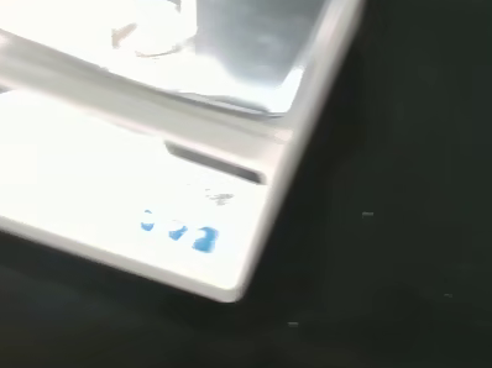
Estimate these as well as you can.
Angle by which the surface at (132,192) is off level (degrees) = 28
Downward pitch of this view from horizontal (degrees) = 58
